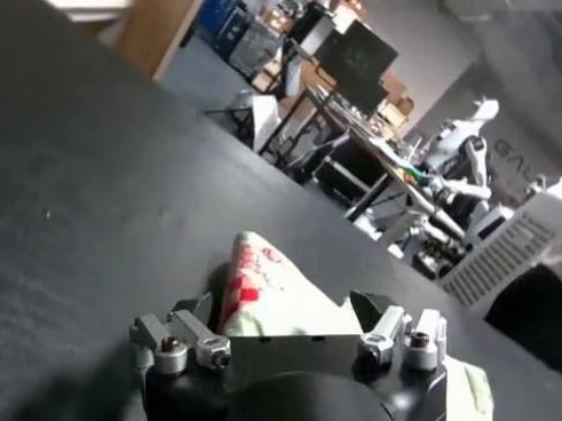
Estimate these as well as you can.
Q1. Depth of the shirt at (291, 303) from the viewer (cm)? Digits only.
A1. 24.4

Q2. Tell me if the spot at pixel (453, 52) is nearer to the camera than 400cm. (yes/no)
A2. no

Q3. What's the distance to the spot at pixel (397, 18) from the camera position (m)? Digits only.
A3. 7.155

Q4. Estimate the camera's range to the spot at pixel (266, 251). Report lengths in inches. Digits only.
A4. 11.0

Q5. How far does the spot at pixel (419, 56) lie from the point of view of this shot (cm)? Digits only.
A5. 719.0

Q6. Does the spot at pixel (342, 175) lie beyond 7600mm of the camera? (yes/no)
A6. no

